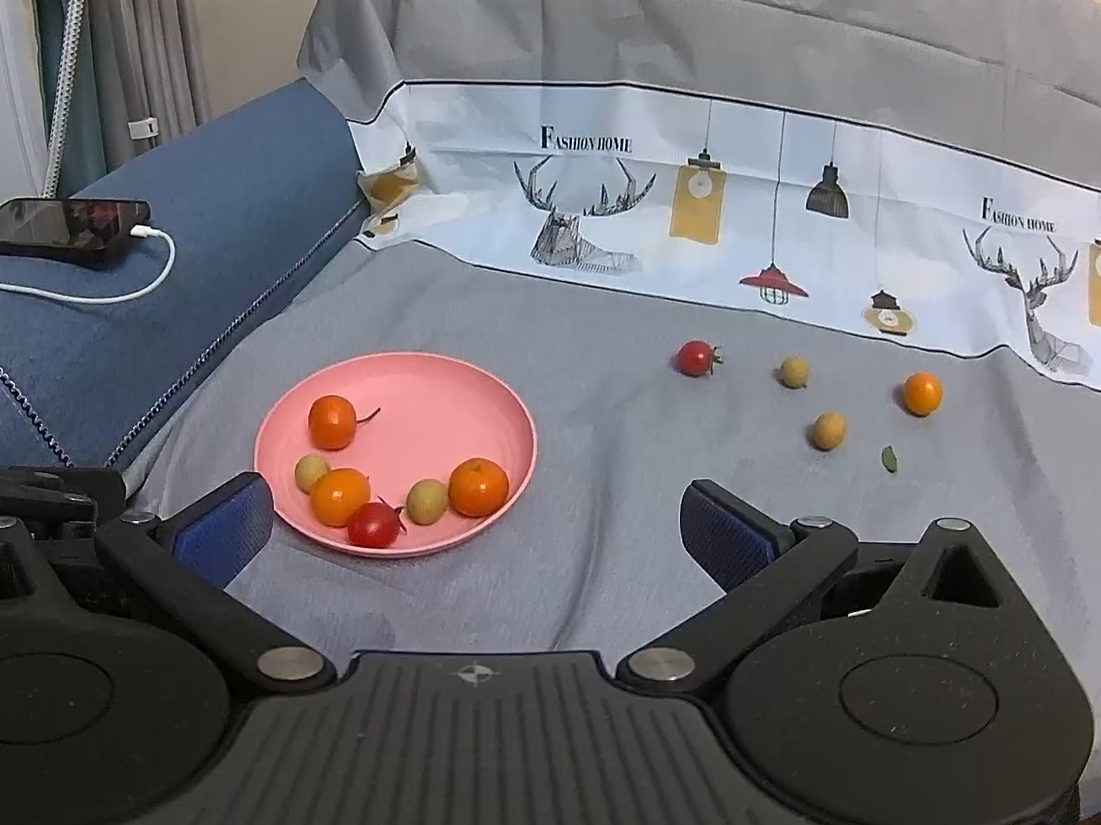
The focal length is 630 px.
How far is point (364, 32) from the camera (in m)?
0.738
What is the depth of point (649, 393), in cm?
51.6
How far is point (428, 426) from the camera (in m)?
0.478
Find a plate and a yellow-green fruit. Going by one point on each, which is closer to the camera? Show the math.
Plate: at (448, 413), depth ~ 48.7 cm
Yellow-green fruit: at (312, 466), depth ~ 41.5 cm
Depths: 41.5 < 48.7
Answer: yellow-green fruit
